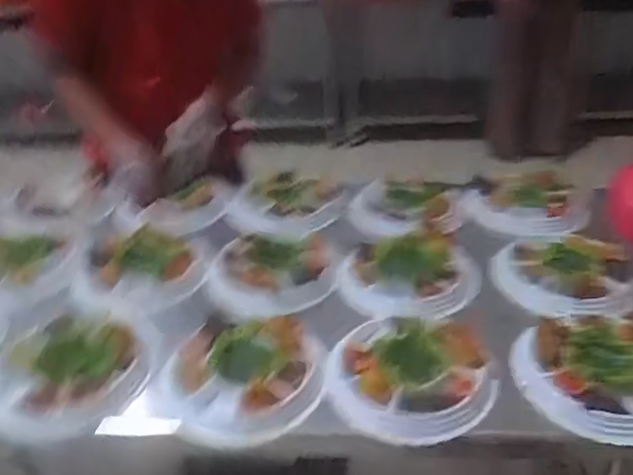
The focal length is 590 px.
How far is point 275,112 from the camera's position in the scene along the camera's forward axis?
9.164 ft

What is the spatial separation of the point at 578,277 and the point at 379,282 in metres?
0.331

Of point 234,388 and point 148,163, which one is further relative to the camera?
point 148,163

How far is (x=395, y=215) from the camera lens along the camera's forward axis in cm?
114.4

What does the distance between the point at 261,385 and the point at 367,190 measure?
1.726 feet

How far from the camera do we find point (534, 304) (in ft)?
3.142

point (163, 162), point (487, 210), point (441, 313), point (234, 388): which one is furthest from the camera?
point (163, 162)

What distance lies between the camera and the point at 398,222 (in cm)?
113.7

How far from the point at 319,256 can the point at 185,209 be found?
339mm

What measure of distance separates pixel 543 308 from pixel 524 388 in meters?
0.199

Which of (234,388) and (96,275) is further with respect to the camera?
(96,275)

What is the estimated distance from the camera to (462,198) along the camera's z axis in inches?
46.35

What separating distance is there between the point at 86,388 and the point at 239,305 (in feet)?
0.923

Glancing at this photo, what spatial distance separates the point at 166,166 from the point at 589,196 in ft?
2.917

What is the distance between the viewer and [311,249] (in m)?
1.021

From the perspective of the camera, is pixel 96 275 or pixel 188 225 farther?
pixel 188 225

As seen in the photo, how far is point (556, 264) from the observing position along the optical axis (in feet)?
3.275

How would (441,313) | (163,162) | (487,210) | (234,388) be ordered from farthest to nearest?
(163,162)
(487,210)
(441,313)
(234,388)

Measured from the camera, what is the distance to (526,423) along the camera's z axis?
745 mm

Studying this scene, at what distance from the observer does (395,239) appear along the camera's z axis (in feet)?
3.574

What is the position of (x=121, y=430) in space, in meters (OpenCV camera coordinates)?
(-0.258, 0.255, 0.789)

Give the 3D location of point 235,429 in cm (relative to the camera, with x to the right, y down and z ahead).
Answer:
(-10.3, 24.6, 75.7)

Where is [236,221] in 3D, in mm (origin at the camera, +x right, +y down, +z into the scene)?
(-164, -32, 1215)
